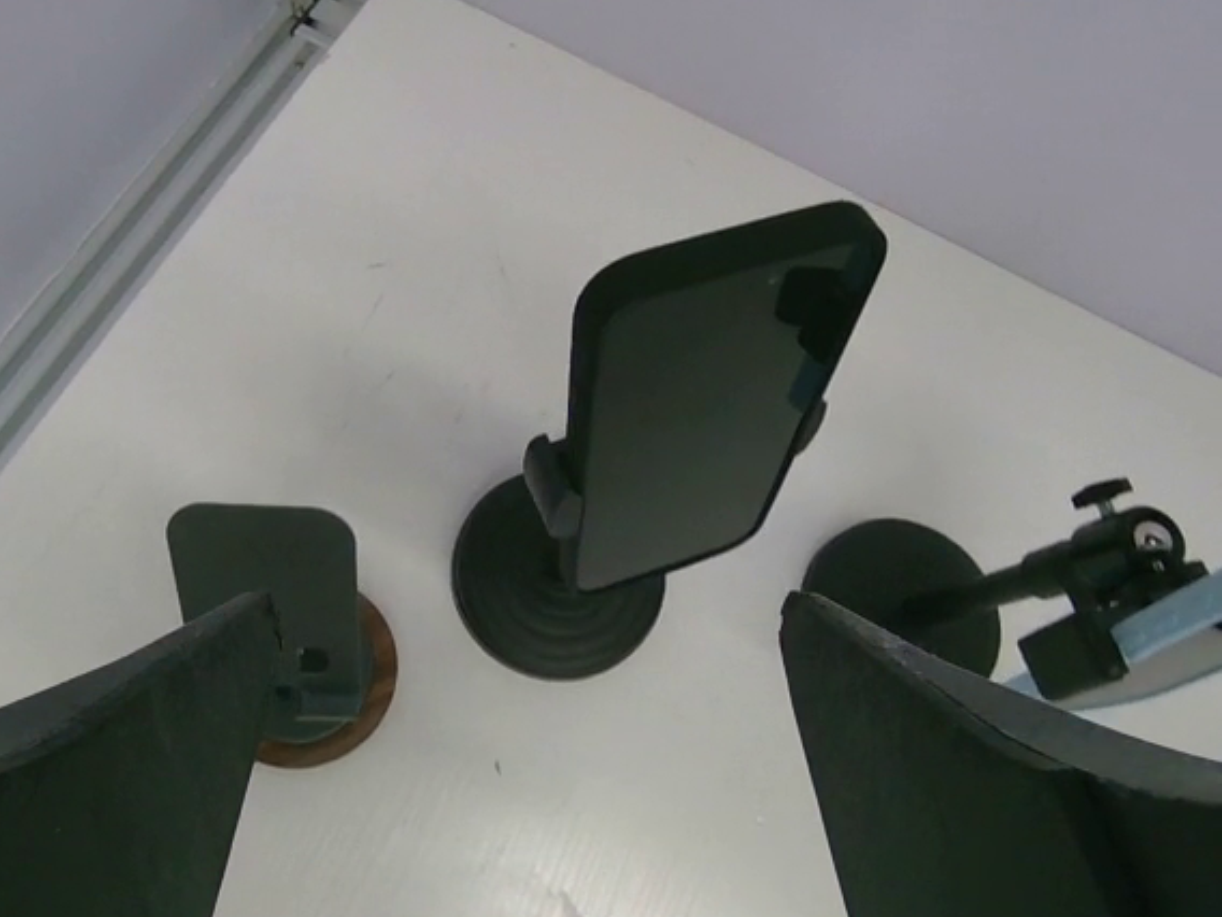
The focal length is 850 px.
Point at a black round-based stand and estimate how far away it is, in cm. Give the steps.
Location: (545, 629)
Opposite edges: (458, 534), (630, 653)
Size in the image = sqrt((630 - 458)^2 + (653 - 534)^2) = 209 px
Physical size ≈ 10.7 cm
Distance = focal length * physical size / size in the image = 850 * 10.7 / 209 = 43.5 cm
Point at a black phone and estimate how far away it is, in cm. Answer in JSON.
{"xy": [708, 339], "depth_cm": 19.5}
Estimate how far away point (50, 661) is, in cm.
40.2
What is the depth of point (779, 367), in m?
0.216
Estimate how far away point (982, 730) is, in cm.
8.7
